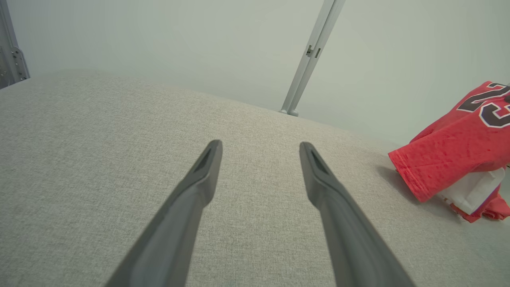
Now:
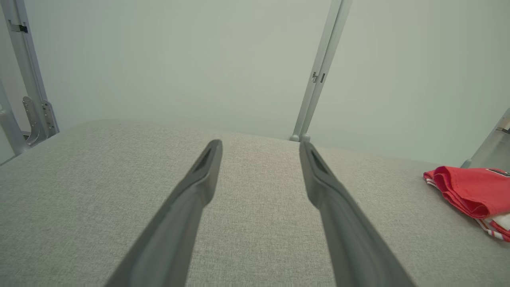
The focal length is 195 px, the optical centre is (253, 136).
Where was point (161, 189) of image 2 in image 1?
[140, 141]
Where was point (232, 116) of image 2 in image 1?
[221, 84]
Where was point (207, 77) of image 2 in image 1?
[197, 38]
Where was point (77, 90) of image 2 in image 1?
[51, 38]
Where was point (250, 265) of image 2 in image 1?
[229, 218]
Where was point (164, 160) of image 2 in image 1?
[145, 113]
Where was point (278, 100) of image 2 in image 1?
[270, 71]
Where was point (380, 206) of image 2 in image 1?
[359, 177]
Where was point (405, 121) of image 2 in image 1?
[390, 107]
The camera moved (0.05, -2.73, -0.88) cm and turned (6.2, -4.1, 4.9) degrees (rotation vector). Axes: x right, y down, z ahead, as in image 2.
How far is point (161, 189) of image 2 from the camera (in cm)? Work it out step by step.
Match in image 1: (140, 141)
Lens distortion: small
Corrected for the turn = (140, 141) rotated by (-6.2, 4.1, -4.9) degrees = (158, 170)
Disparity in y = 170 - 189 = -19 px
Pixels from centre = 170 - 136 = 34 px
Depth = (focal length × move down - pixels from centre × move ahead) / disparity = (195 × (-2.73) - 34 × (-0.88)) / (-19) = (-532.35 - (-29.92)) / (-19) = -502.43 / (-19) = 26.4 cm
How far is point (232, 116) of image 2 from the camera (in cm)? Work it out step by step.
Match in image 1: (221, 84)
Lens distortion: small
Corrected for the turn = (221, 84) rotated by (-6.2, 4.1, -4.9) degrees = (232, 109)
Disparity in y = 109 - 116 = -7 px, too small to triangulate
Estimated depth ≈ 73.9 cm
